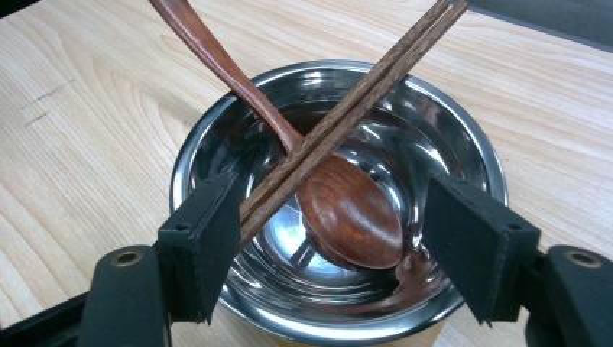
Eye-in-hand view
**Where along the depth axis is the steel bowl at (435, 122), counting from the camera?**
around 14.9 cm

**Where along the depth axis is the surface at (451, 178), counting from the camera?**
around 9.1 cm

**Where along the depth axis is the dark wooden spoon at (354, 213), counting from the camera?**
around 14.8 cm

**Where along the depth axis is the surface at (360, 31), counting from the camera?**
around 26.6 cm

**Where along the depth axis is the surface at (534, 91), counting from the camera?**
around 21.7 cm

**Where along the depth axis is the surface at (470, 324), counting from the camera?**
around 14.0 cm

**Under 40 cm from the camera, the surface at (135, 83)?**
yes

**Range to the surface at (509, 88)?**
around 22.0 cm

